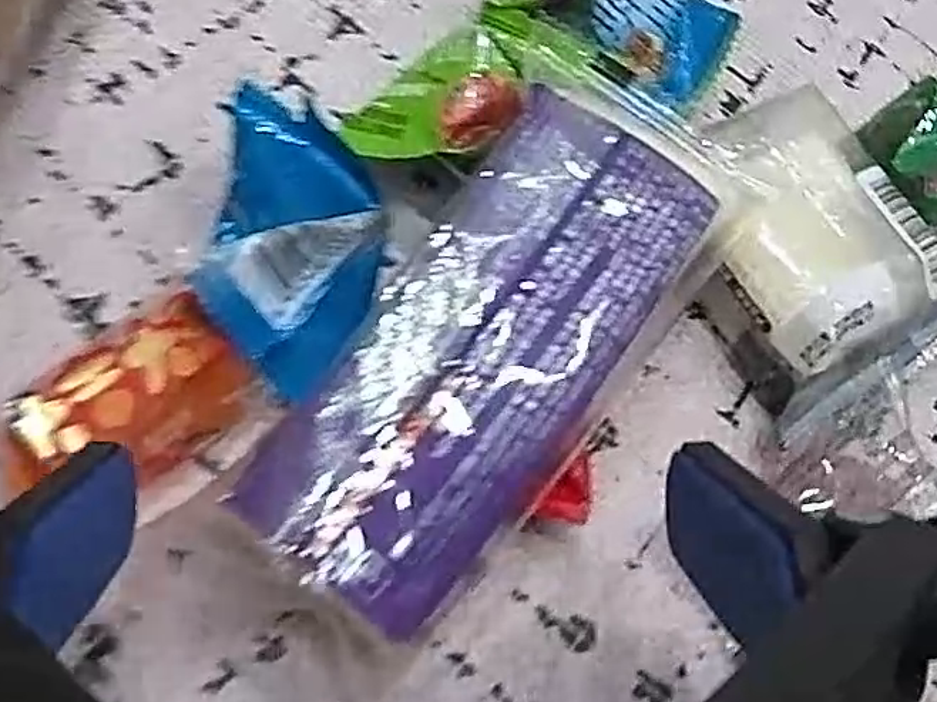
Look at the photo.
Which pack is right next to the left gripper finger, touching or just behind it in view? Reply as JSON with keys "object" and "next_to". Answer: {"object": "orange pack", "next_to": "left gripper finger"}
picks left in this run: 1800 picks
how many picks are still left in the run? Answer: 1800 picks
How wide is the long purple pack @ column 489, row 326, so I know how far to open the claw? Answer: around 3.9 cm
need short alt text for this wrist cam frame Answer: Gripper over assorted packaged items on a speckled surface
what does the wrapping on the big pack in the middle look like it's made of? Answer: shiny clear plastic film
